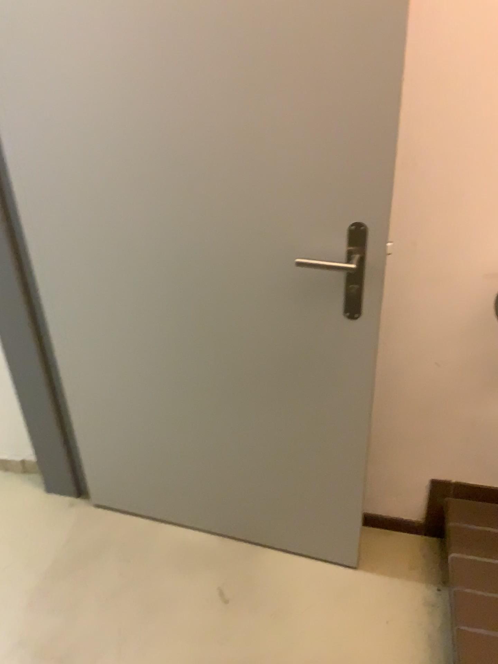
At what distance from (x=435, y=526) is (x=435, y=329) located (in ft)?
2.32

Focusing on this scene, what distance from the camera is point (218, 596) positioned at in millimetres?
1623

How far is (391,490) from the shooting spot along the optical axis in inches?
68.7

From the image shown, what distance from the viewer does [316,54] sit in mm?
1038

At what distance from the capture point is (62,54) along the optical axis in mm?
1196

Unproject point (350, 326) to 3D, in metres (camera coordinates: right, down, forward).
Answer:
(0.24, 0.00, 1.30)

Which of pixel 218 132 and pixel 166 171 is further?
pixel 166 171

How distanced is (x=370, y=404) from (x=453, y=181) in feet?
1.89

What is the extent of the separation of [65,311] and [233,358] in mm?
514

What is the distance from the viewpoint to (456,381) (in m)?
1.50

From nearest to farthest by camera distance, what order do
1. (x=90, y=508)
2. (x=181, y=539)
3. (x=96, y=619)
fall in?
(x=96, y=619), (x=181, y=539), (x=90, y=508)

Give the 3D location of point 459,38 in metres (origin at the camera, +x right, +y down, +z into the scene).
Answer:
(0.42, -0.57, 1.11)

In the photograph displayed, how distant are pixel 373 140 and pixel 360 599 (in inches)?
49.7

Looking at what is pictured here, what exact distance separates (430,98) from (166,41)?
0.56 m

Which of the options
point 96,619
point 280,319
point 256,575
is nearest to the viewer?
point 280,319

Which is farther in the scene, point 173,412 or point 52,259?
point 173,412

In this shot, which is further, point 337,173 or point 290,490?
point 290,490

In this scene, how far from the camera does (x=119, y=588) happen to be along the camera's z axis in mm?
1655

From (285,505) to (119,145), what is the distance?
110 centimetres

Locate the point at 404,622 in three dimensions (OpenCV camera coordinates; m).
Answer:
(0.43, 0.82, 1.53)

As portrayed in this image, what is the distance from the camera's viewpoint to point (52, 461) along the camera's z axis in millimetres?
1912

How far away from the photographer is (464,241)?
1.31 m

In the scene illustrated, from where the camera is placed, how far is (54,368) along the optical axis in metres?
1.70
